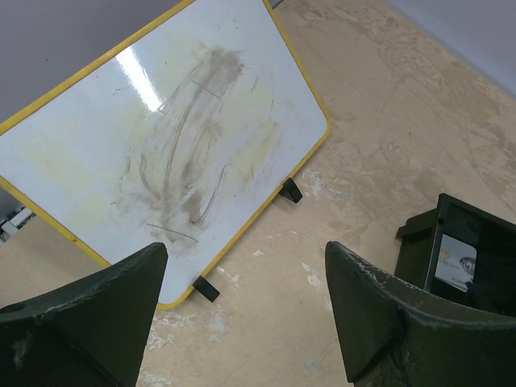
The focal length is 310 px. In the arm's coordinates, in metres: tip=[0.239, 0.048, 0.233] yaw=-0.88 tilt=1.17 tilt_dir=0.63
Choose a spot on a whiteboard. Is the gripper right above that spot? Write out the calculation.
Whiteboard: at (169, 147)
Spot straight below the gripper: (223, 281)
Gap right in the image ≈ -0.058 m
Gap up in the image ≈ 0.113 m
Image right, in the arm's axes = (cos(yaw), sin(yaw)) = (cos(-0.88), sin(-0.88)) = (0.637, -0.771)
Image up, in the arm's axes = (-sin(yaw), cos(yaw)) = (0.771, 0.637)
Move = gap right * image right + gap up * image up = -0.058 * (0.637, -0.771) + 0.113 * (0.771, 0.637) = (0.050, 0.117) m
Target = tip + move = (0.239, 0.048) + (0.050, 0.117) = (0.289, 0.165) m
Length of the move = sqrt(0.050^2 + 0.117^2) = 0.127 m
Lined up (within 0.02 m)? 0.127 >= 0.02, so no
